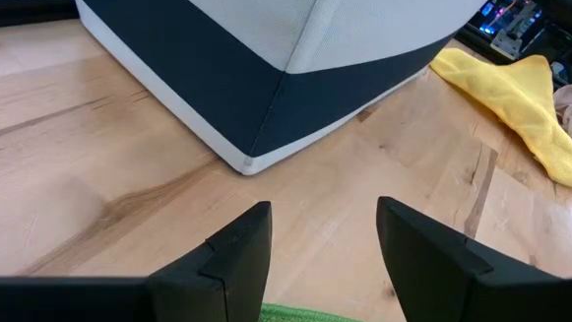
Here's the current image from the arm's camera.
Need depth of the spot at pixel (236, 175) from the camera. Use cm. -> 21.1 cm
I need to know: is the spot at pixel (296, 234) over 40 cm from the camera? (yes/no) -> No
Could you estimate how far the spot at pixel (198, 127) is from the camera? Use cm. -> 20.9 cm
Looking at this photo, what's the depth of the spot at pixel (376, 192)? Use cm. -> 24.5 cm
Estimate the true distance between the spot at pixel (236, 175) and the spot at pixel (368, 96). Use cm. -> 14.0 cm
